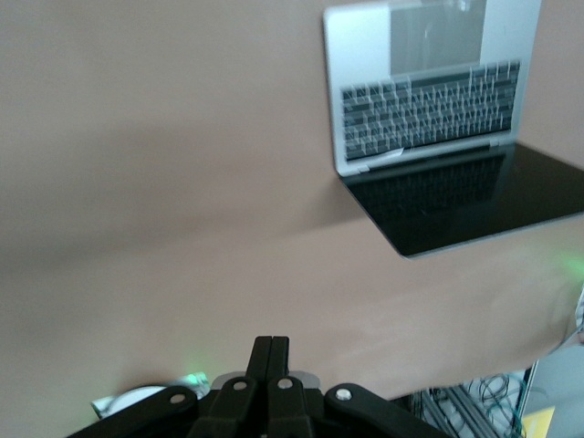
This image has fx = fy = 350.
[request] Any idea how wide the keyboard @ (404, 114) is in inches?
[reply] 3.8 inches
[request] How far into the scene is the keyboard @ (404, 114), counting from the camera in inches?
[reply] 19.7 inches
